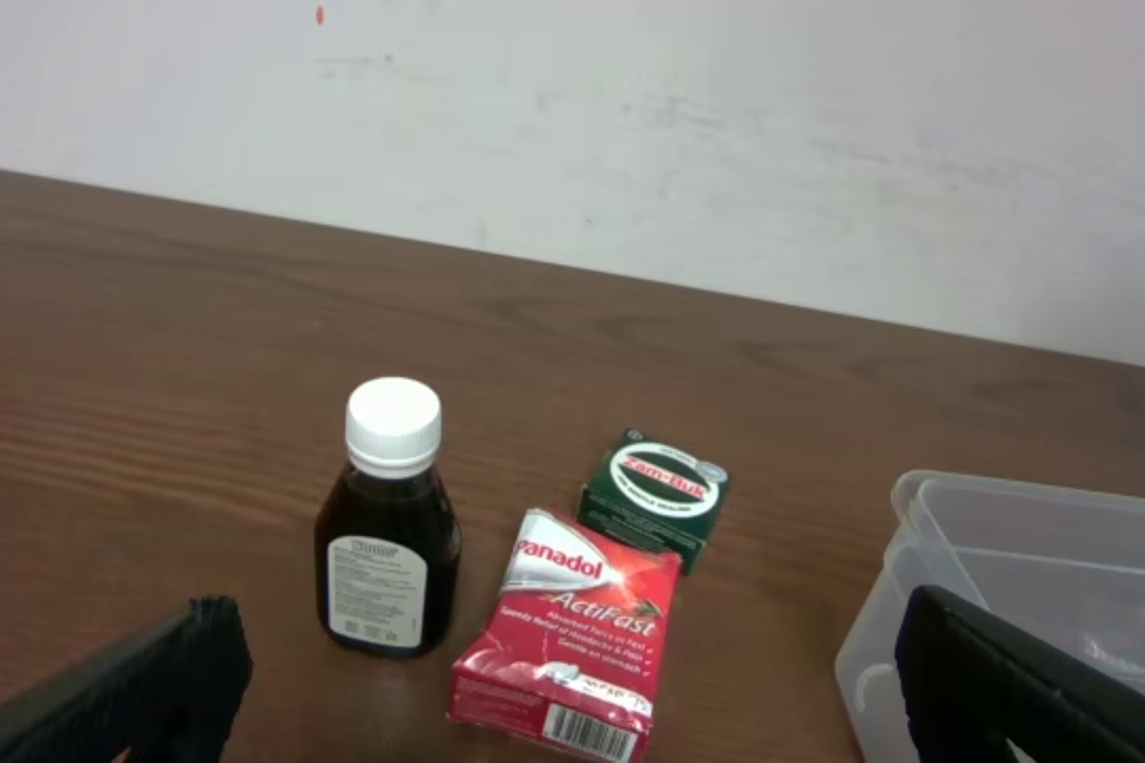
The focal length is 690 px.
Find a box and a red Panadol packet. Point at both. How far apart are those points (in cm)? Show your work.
Box: pixel (652, 497), depth ≈ 33.1 cm
Red Panadol packet: pixel (558, 668), depth ≈ 23.7 cm
Gap in the image plane ≈ 6.3 cm
Depth gap = 33.1 - 23.7 = 9.4 cm
Distance = √(gap in the image plane² + depth gap²) = √(6.3² + 9.4²) = 11.3 cm
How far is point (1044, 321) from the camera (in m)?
0.62
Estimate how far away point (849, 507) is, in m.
0.40
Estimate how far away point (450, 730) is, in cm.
24.8
